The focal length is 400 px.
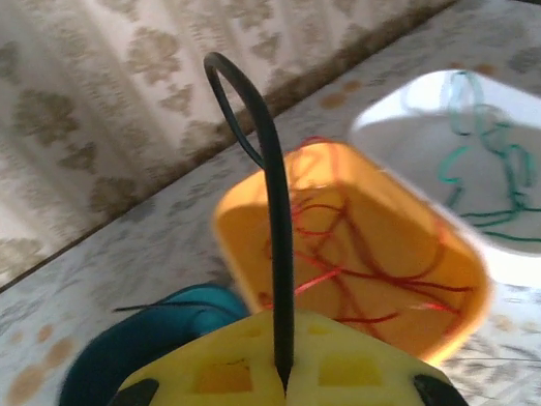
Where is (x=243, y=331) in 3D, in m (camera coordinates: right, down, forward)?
(-0.005, 0.026, 0.082)

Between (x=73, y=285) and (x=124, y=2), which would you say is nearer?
(x=124, y=2)

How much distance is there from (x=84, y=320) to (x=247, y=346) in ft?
1.432

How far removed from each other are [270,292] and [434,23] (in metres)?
0.516

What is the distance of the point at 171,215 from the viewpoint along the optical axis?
520mm

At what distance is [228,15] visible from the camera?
492 millimetres

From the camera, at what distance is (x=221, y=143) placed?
0.587m

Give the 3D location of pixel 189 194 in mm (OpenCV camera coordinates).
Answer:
(-106, -12, 536)

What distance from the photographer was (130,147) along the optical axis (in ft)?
1.712

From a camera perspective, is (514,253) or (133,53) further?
(133,53)

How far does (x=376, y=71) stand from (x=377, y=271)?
0.341 metres

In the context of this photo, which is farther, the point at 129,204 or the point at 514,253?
the point at 129,204

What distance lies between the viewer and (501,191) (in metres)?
0.391

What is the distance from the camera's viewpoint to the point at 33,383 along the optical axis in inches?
16.41

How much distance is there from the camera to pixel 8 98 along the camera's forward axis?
0.425 meters

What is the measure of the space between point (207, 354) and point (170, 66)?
1.557ft

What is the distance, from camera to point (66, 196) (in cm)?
51.4

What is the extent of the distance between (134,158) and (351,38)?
367 mm

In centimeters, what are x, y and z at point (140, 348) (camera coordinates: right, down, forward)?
(-11.7, 13.0, 36.8)

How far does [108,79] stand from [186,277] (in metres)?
0.245

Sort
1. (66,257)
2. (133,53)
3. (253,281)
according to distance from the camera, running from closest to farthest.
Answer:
1. (253,281)
2. (133,53)
3. (66,257)

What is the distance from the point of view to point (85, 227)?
549 mm

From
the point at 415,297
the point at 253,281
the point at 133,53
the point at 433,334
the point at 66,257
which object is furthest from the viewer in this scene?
the point at 66,257
